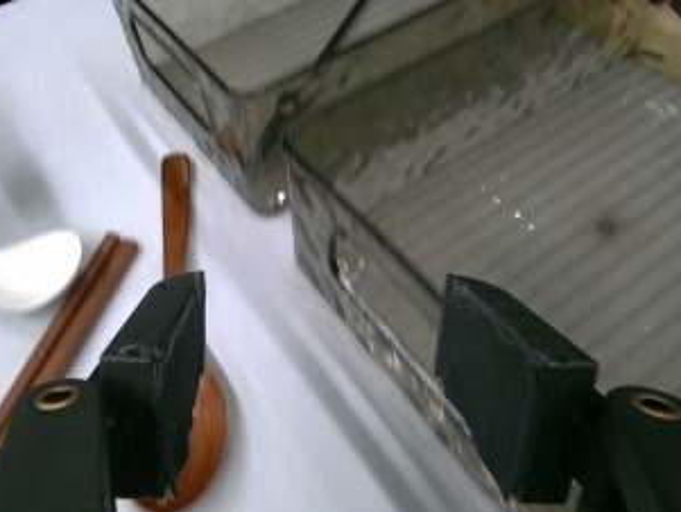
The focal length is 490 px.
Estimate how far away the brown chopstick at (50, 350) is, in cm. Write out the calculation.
Physical size ≈ 1.7 cm
Endpoints: (39, 343), (70, 362)
Size in the image = sqrt((70 - 39)^2 + (362 - 343)^2) = 36 px
Depth = focal length * physical size / size in the image = 490 * 1.7 / 36 = 23.1 cm
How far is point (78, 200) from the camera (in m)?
0.269
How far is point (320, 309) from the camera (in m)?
0.220
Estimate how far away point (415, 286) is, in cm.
13.8
